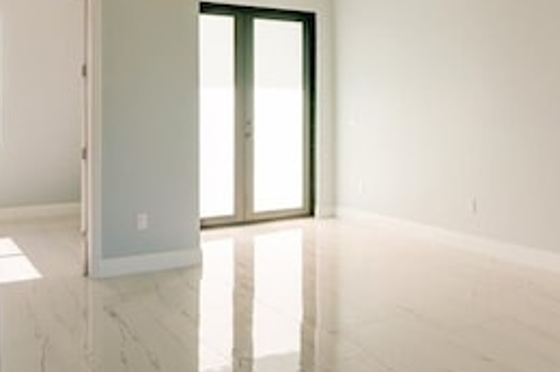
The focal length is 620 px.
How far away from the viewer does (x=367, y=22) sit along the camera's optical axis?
6630 mm

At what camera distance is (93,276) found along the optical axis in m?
4.88

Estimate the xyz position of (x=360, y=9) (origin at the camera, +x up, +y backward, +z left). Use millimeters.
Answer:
(2004, -6698, -920)

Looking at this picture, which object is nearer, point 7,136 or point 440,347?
point 440,347

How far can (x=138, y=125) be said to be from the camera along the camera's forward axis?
16.0ft

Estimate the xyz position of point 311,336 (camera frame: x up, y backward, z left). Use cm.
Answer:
(-83, -362, -19)

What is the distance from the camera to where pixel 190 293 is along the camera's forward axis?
4473 millimetres

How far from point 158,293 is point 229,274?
660mm

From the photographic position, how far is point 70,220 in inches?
292

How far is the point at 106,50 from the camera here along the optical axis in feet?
15.3

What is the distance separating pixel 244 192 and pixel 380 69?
1998mm

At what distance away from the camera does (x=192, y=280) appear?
15.7ft

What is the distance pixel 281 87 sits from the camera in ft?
22.9

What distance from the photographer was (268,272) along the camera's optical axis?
16.4 feet

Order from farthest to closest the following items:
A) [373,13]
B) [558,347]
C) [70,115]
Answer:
[70,115]
[373,13]
[558,347]

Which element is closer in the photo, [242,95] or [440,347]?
[440,347]

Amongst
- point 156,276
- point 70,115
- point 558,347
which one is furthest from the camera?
point 70,115

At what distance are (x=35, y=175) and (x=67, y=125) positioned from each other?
683mm

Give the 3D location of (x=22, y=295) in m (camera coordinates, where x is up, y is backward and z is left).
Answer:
(-0.71, -4.51, 1.74)

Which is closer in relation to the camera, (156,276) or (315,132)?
(156,276)

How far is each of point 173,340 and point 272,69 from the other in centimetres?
398

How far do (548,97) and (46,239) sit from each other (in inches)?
190

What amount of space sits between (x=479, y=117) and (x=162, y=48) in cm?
281
